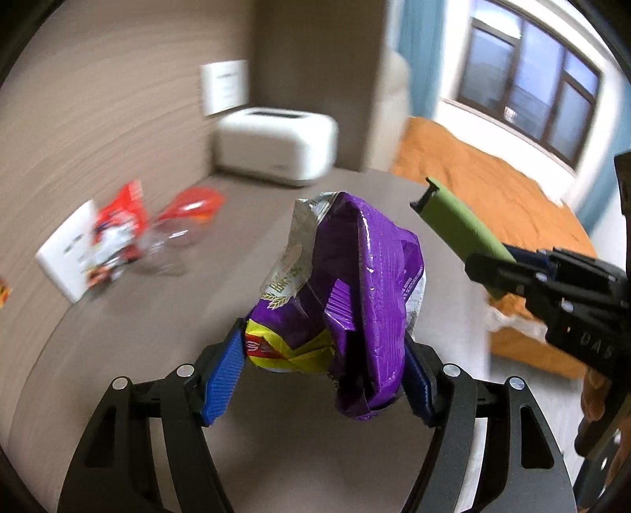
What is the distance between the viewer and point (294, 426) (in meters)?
0.14

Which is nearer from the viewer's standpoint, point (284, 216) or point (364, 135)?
point (284, 216)

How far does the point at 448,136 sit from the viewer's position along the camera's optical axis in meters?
1.42

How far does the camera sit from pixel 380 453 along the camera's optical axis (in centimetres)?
13.1

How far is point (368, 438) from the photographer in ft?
0.46

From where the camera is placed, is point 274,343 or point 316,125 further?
point 316,125

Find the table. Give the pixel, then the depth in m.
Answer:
[130,339], 0.168 m

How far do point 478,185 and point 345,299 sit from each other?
139.4 centimetres

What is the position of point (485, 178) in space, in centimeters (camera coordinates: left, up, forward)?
(-105.4, 53.0, 116.3)

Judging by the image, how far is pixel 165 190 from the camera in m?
0.28

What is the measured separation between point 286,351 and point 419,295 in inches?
2.59

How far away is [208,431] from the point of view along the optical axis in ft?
0.43

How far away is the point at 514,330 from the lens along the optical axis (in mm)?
687

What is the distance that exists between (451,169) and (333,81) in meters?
1.11

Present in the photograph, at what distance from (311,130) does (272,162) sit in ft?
0.23

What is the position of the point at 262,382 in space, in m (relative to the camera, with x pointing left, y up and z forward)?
(0.040, -0.089, 0.164)

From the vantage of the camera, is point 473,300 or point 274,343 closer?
point 274,343

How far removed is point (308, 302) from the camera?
9.5 centimetres
